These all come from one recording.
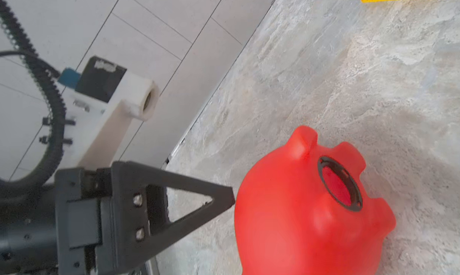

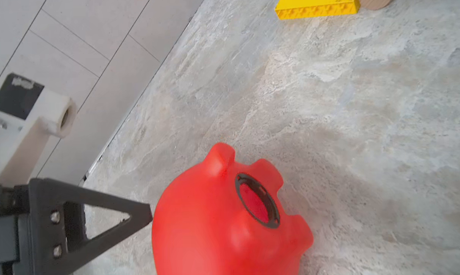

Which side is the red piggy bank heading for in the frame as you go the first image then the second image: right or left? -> left
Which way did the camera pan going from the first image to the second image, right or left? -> right
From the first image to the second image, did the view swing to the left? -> no
